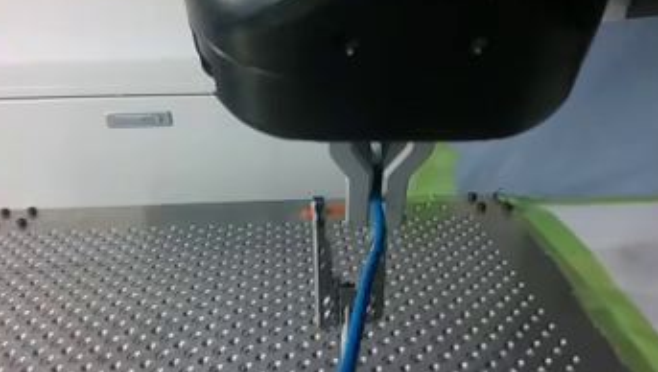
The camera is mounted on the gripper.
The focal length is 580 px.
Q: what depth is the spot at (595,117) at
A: Looks like 89.3 cm.
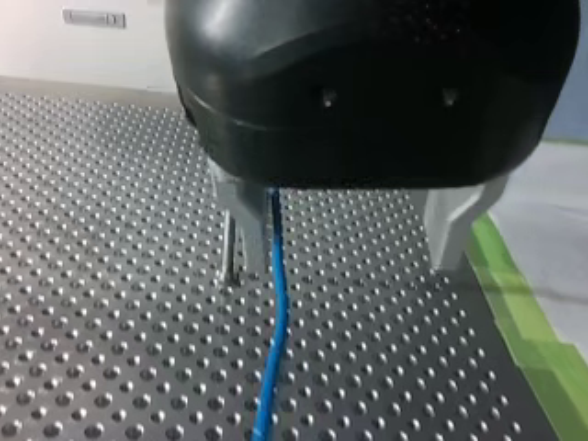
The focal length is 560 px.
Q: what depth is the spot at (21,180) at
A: Looks like 49.8 cm.
